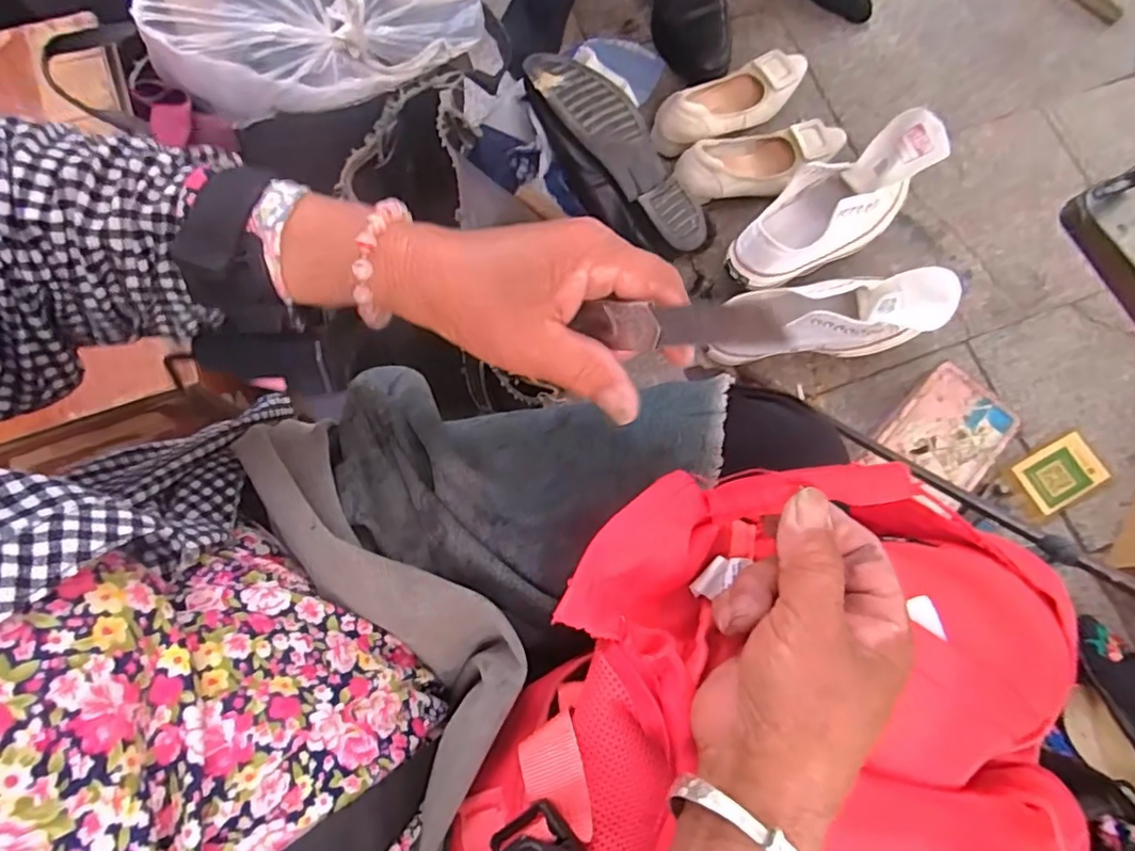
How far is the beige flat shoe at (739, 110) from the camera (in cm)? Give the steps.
Edges: (652, 137), (807, 69)
Physical span parallel to the image plane ≈ 23.1 cm
Span in pixels = √((807 − 652)² + (137 − 69)²) = 169 px
Focal length ≈ 630 px
Distance = focal length × physical span / span in pixels = 630 × 23.1 / 169 = 86.1 cm
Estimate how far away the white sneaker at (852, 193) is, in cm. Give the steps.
Edges: (725, 265), (950, 143)
Physical span parallel to the image plane ≈ 30.9 cm
Span in pixels = √((950 − 725)² + (265 − 143)²) = 256 px
Distance = focal length × physical span / span in pixels = 630 × 30.9 / 256 = 76.0 cm
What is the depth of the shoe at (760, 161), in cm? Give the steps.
Edges: (674, 176), (846, 143)
Physical span parallel to the image plane ≈ 23.3 cm
Span in pixels = √((846 − 674)² + (176 − 143)²) = 175 px
Distance = focal length × physical span / span in pixels = 630 × 23.3 / 175 = 83.9 cm
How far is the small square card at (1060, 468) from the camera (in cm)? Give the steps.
Edges: (1027, 496), (1094, 453)
Physical span parallel to the image plane ≈ 9.7 cm
Span in pixels = √((1094 − 1027)² + (496 − 453)²) = 80 px
Distance = focal length × physical span / span in pixels = 630 × 9.7 / 80 = 76.4 cm
